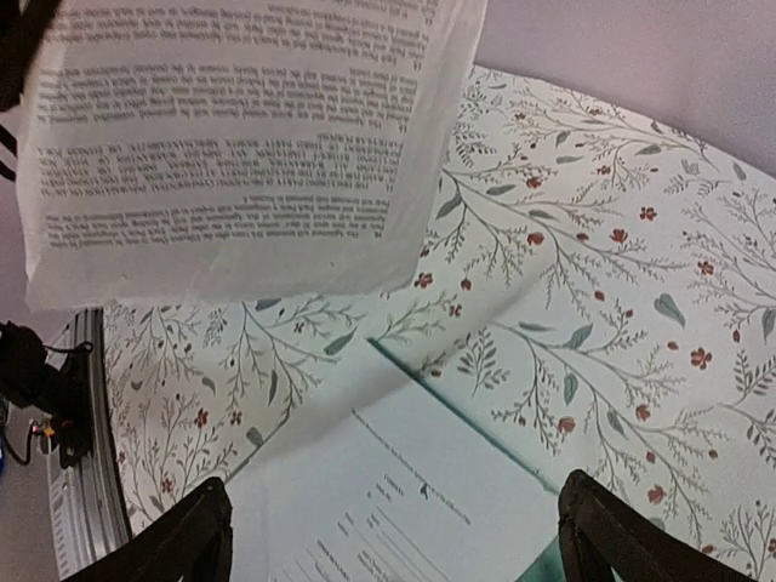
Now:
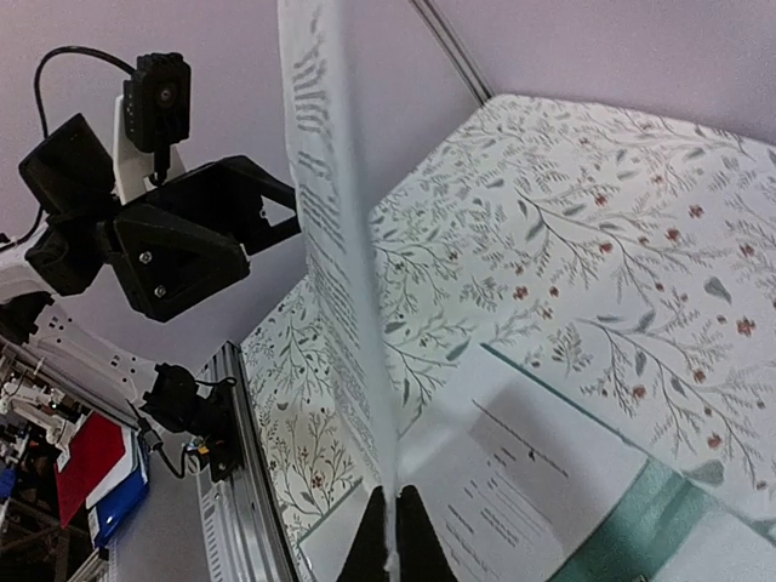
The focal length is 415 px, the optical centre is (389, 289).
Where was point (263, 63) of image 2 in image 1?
out of view
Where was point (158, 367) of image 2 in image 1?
[2, 327]
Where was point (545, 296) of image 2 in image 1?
[454, 288]
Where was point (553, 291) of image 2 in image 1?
[465, 284]
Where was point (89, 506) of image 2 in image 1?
out of view
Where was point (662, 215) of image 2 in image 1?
[607, 211]
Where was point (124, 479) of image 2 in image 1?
out of view
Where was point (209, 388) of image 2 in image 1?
[63, 356]
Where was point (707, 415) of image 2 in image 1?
[649, 461]
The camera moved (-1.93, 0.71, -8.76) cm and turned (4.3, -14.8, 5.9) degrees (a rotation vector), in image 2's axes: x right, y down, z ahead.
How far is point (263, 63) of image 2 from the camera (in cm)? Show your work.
Match in image 1: out of view, so can't triangulate
Depth ≈ 59.9 cm
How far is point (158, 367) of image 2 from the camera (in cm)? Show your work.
Match in image 1: (2, 327)
Lens distortion: too large to triangulate
Depth ≈ 53.1 cm
